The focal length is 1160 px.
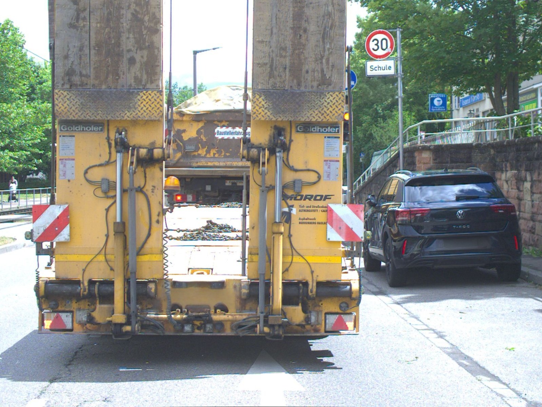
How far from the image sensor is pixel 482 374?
911 cm

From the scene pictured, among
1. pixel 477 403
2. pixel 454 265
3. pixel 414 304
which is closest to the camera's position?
pixel 477 403

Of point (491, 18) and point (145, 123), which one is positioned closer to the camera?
point (145, 123)

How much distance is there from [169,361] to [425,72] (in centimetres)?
1809

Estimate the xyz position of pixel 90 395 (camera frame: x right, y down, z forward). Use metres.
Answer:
(-1.27, 1.34, 8.16)

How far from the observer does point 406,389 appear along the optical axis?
841 centimetres

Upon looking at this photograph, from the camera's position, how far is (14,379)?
871 cm

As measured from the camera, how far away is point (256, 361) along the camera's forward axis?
972 centimetres

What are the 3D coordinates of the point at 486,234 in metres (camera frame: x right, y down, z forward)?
(2.80, 0.41, 15.14)

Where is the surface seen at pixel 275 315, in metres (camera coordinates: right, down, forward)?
(0.03, 0.86, 8.95)

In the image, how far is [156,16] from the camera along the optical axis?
8769mm

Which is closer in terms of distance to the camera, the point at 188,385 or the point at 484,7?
the point at 188,385

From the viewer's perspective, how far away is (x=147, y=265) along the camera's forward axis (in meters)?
9.00

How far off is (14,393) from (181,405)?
4.14ft

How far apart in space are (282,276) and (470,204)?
679cm

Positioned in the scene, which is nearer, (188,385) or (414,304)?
(188,385)

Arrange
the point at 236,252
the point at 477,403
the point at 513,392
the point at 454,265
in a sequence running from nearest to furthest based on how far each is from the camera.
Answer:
the point at 477,403, the point at 513,392, the point at 236,252, the point at 454,265

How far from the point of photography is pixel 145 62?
8.84 metres

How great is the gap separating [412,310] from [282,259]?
476 centimetres

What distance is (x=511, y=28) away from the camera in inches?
987

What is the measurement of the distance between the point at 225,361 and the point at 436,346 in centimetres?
213

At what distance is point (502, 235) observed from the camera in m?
15.1

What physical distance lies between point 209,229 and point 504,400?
640 centimetres
